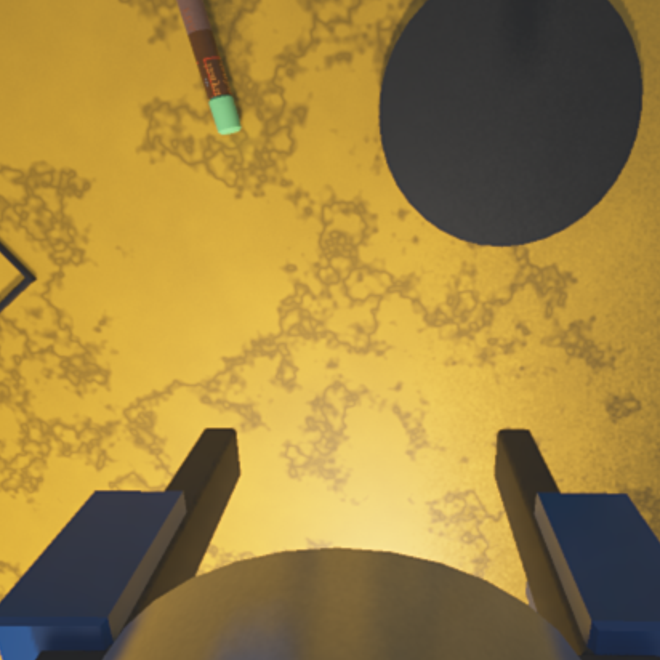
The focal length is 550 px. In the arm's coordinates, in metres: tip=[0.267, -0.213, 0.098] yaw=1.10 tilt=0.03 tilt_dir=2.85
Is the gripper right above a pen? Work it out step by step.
Pen: at (196, 23)
Going straight down, the gripper lands at: (375, 356)
Gap right in the image ~ -0.064 m
Gap up in the image ~ 0.131 m
Image right, in the arm's axes = (cos(yaw), sin(yaw)) = (cos(1.10), sin(1.10)) = (0.454, 0.891)
Image up, in the arm's axes = (-sin(yaw), cos(yaw)) = (-0.891, 0.454)
Move = gap right * image right + gap up * image up = -0.064 * (0.454, 0.891) + 0.131 * (-0.891, 0.454) = (-0.146, 0.002) m
Target = tip + move = (0.267, -0.213) + (-0.146, 0.002) = (0.121, -0.211) m
Length of the move = sqrt((-0.146)**2 + 0.002**2) = 0.146 m
Lined up (within 0.02 m)? 0.146 >= 0.02, so no
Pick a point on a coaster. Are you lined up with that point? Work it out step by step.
Coaster: at (510, 103)
Going straight down, the gripper lands at: (375, 356)
Gap right in the image ~ 0.052 m
Gap up in the image ~ 0.104 m
Image right, in the arm's axes = (cos(yaw), sin(yaw)) = (cos(1.10), sin(1.10)) = (0.454, 0.891)
Image up, in the arm's axes = (-sin(yaw), cos(yaw)) = (-0.891, 0.454)
Move = gap right * image right + gap up * image up = 0.052 * (0.454, 0.891) + 0.104 * (-0.891, 0.454) = (-0.069, 0.094) m
Target = tip + move = (0.267, -0.213) + (-0.069, 0.094) = (0.198, -0.119) m
Length of the move = sqrt((-0.069)**2 + 0.094**2) = 0.117 m
Lined up (within 0.02 m)? 0.117 >= 0.02, so no
